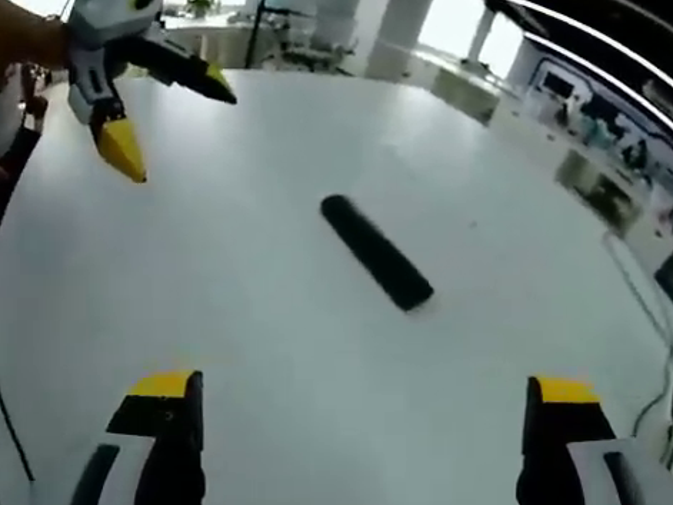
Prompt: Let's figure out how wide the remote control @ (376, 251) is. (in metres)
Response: Something like 0.037 m.

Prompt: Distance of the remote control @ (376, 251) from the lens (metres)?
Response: Roughly 0.292 m.

